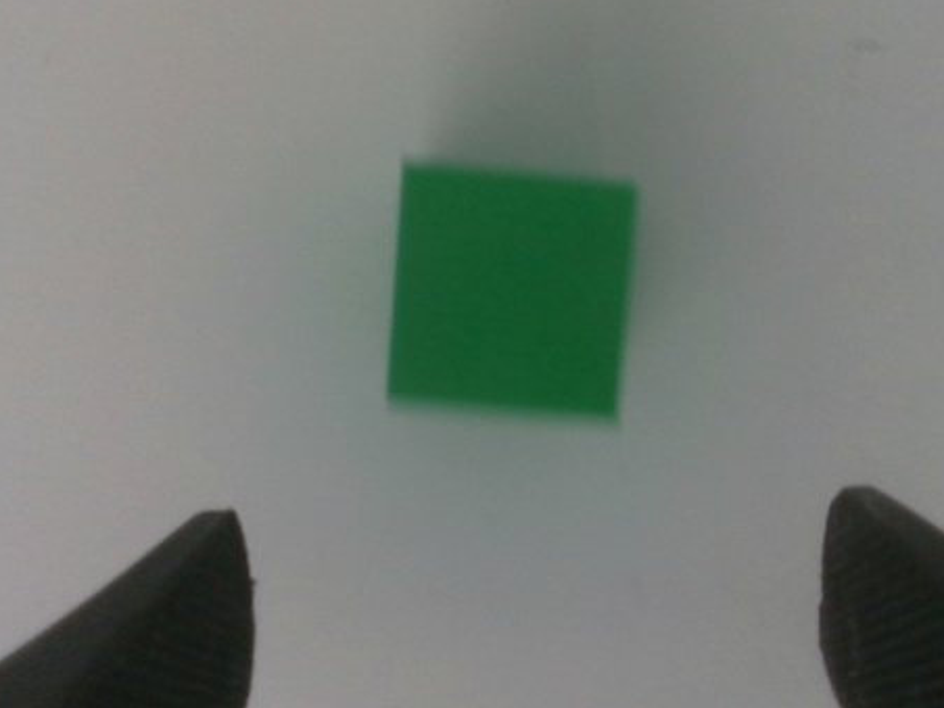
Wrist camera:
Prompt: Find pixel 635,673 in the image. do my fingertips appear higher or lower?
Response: higher

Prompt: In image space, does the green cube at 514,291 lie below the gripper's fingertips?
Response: no

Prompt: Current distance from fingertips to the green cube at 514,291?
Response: 83 millimeters

